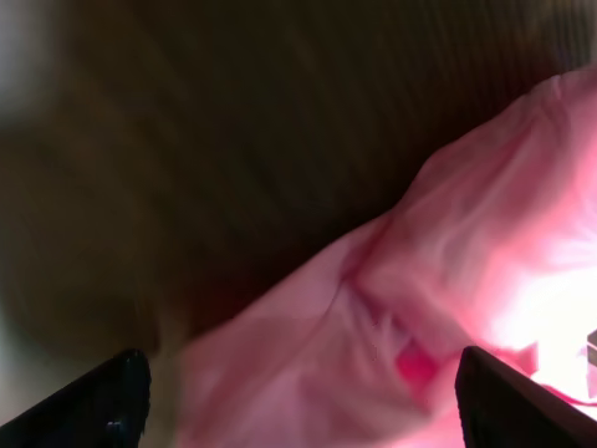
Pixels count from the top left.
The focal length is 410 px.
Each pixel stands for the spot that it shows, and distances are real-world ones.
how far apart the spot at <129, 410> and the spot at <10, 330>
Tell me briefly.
3.0 cm
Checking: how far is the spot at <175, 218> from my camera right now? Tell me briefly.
Somewhere near 8.8 cm.
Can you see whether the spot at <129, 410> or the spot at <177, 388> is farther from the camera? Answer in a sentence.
The spot at <177, 388> is the more distant one.
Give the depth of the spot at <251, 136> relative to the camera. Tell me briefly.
Somewhere near 8.7 cm.
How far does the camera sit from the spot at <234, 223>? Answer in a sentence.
The camera is 9.5 cm from the spot at <234, 223>.
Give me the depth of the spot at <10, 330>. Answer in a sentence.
The depth is 8.3 cm.
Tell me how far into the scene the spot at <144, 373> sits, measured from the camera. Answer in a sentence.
That's 9.3 cm.
